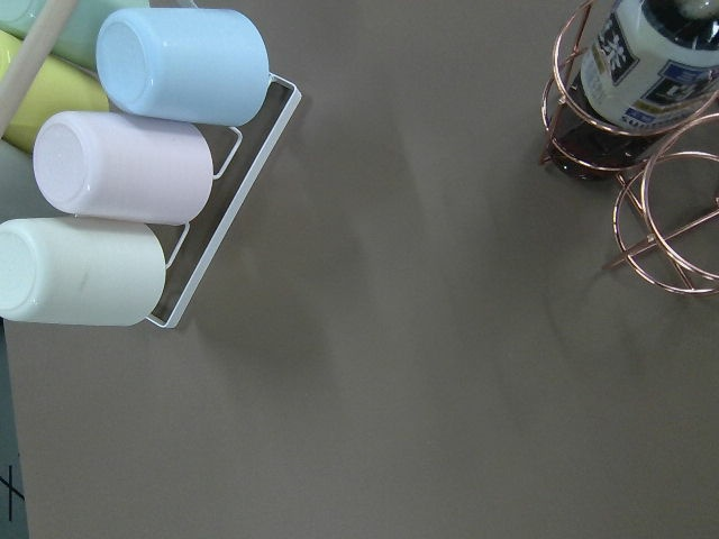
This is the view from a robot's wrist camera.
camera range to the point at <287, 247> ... 42.8 cm
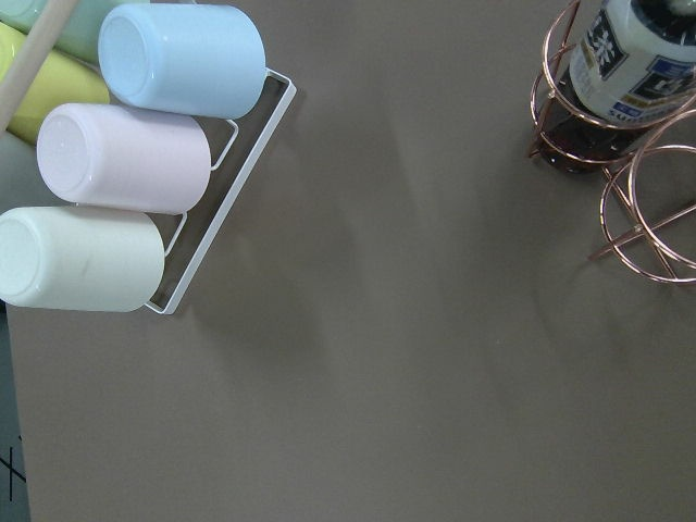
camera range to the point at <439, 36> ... 41.9 cm
